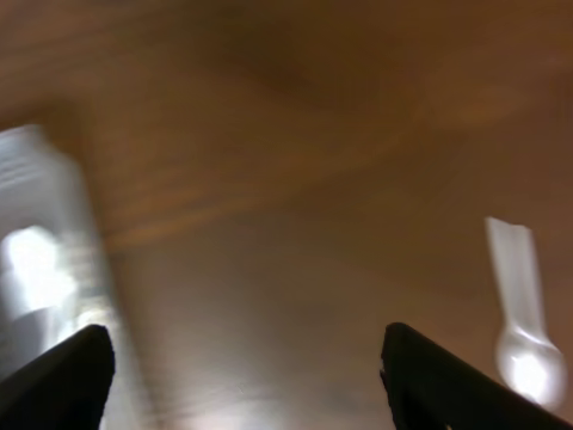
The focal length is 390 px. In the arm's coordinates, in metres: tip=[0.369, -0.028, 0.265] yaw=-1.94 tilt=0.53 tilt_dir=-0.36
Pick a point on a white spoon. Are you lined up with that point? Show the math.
White spoon: at (531, 360)
Spot straight below the gripper: (244, 279)
Gap right in the picture ≈ 0.271 m
Gap up in the picture ≈ -0.075 m
Picture right, in the arm's axes = (cos(yaw), sin(yaw)) = (cos(-1.94), sin(-1.94)) = (-0.361, -0.933)
Picture up, in the arm's axes = (-sin(yaw), cos(yaw)) = (0.933, -0.361)
Move = gap right × picture right + gap up × picture up = 0.271 × (-0.361, -0.933) + (-0.075) × (0.933, -0.361) = (-0.168, -0.226) m
Target = tip + move = (0.369, -0.028) + (-0.168, -0.226) = (0.201, -0.254) m
Length of the move = √((-0.168)² + (-0.226)²) = 0.282 m
Lined up (within 0.02 m)? 0.282 ≥ 0.02, so no
